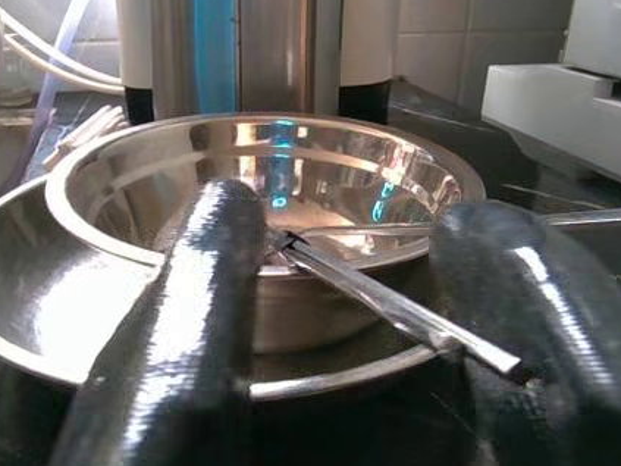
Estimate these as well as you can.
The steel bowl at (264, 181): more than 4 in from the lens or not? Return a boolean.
True
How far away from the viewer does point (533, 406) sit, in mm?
67 mm
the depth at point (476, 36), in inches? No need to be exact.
25 in
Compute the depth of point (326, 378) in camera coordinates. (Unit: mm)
136 mm
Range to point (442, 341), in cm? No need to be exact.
8 cm
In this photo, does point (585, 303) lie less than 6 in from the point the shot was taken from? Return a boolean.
True
